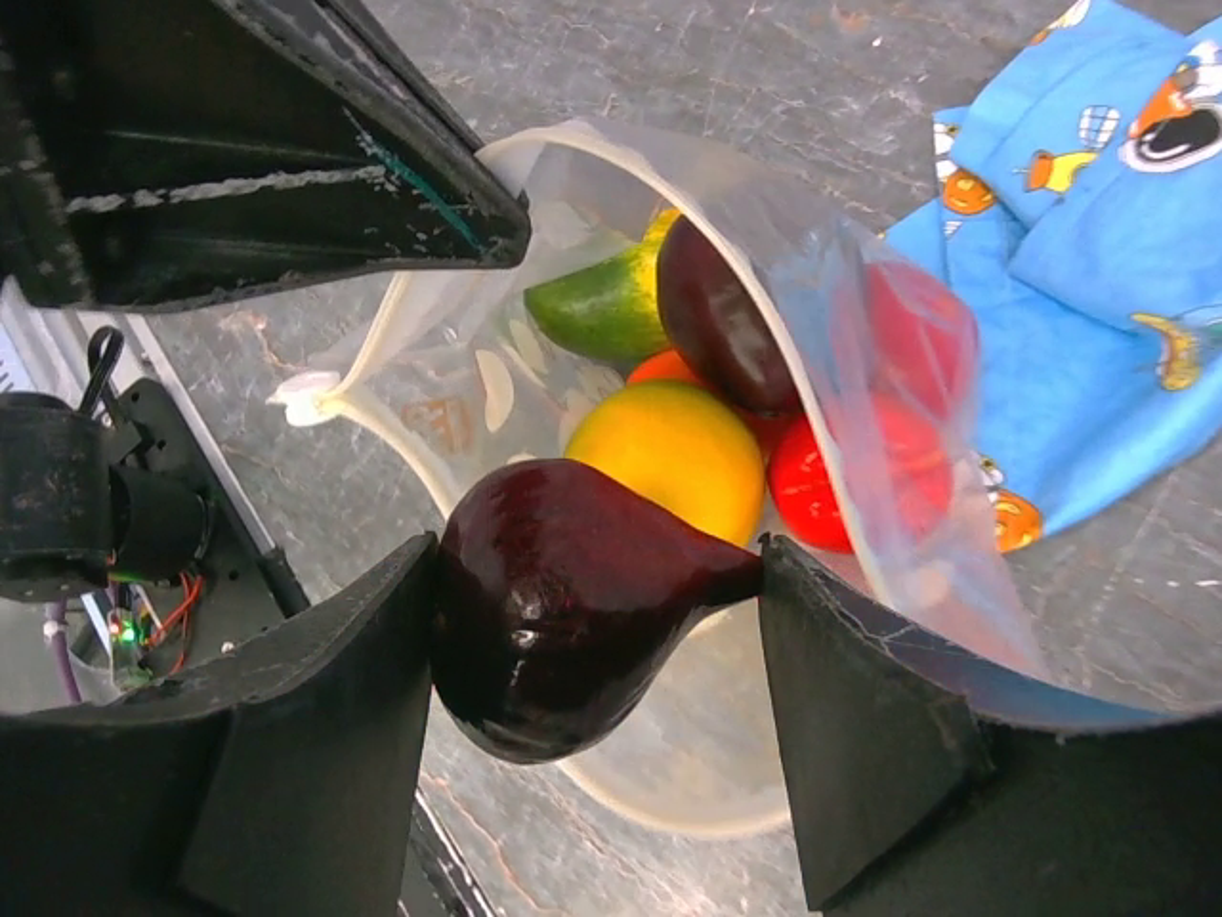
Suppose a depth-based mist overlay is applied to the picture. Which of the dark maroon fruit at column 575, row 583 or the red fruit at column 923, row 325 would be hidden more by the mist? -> the red fruit
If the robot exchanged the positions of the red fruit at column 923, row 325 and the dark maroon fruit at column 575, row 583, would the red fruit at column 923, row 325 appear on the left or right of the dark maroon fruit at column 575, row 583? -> left
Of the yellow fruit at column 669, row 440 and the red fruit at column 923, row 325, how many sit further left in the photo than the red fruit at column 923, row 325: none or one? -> one
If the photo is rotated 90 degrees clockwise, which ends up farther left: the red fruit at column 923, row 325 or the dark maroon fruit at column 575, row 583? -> the dark maroon fruit
